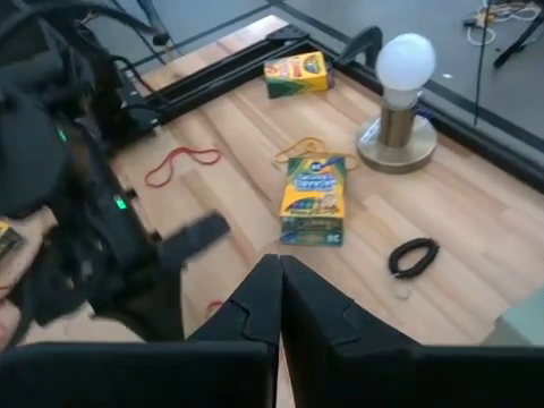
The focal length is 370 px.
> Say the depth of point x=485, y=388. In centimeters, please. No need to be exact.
4 cm
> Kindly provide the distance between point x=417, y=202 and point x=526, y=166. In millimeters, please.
124 mm
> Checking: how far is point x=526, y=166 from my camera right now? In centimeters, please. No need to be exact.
43 cm
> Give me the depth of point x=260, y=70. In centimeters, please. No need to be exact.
66 cm
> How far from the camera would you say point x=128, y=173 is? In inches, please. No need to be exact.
21 in
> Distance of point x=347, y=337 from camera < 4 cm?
Nope
